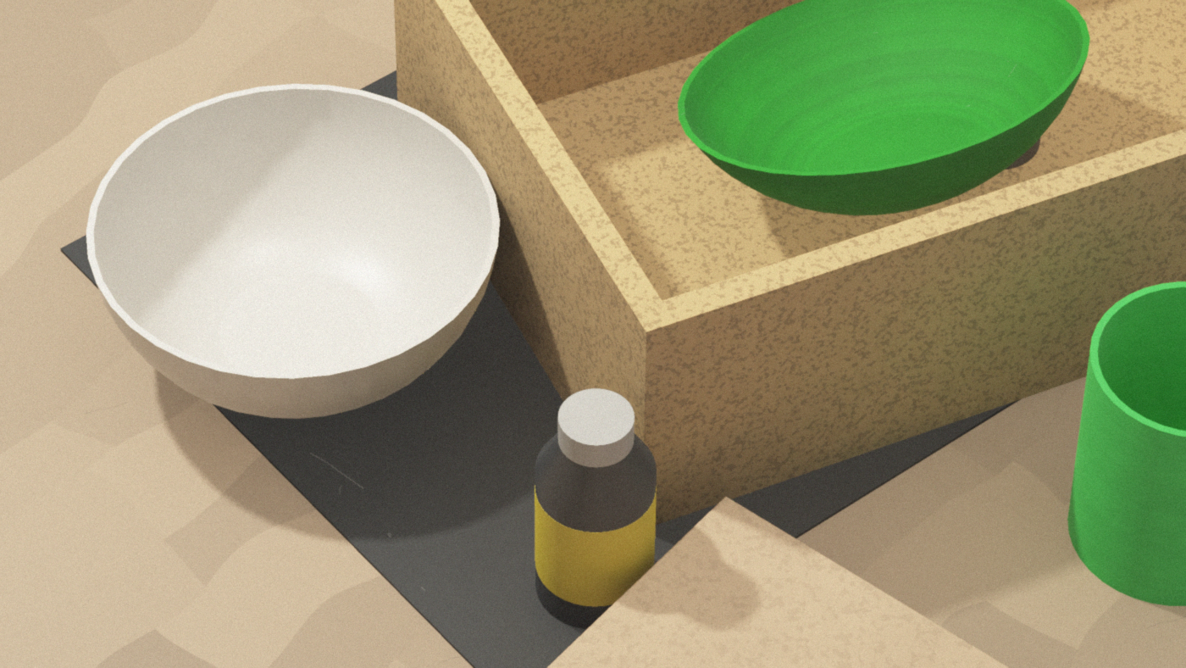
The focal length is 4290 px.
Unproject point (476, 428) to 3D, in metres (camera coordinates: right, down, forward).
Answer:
(-0.049, 0.040, 1.816)

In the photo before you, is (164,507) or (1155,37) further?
(1155,37)

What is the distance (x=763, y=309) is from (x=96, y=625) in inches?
11.82

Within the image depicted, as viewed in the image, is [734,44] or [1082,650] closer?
[1082,650]

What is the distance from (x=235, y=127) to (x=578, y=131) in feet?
0.540

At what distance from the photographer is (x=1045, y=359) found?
181.8cm

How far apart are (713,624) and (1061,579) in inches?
6.24

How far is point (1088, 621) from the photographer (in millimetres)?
1748

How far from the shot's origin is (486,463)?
5.915 ft

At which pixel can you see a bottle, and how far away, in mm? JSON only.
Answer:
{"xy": [593, 509], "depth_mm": 1689}

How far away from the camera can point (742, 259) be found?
188.1cm

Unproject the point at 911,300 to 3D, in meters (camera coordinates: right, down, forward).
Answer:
(0.130, -0.014, 1.750)

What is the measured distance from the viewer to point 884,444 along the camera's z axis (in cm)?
181.0

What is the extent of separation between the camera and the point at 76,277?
1.877 metres

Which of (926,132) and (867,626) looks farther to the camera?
(926,132)

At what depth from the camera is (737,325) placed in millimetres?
1712

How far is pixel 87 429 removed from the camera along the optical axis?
71.52 inches

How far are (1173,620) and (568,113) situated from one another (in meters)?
0.383
